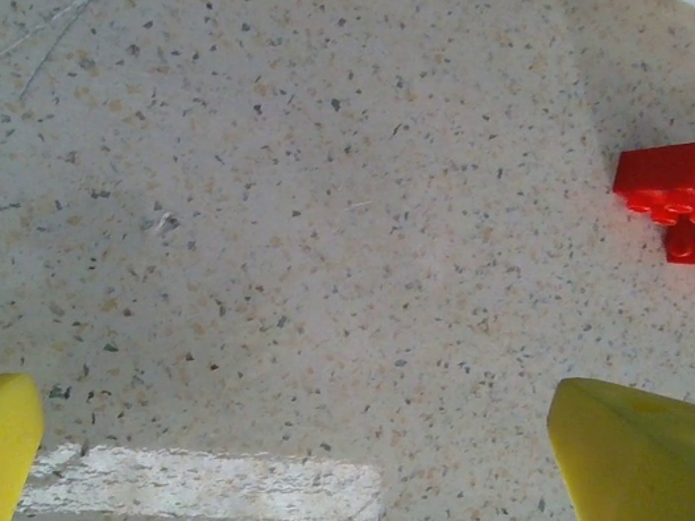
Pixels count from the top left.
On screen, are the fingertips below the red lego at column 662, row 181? Yes.
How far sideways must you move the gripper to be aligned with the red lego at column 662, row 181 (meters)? Right: 0.145 m.
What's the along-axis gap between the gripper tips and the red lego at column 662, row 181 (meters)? 0.119 m.
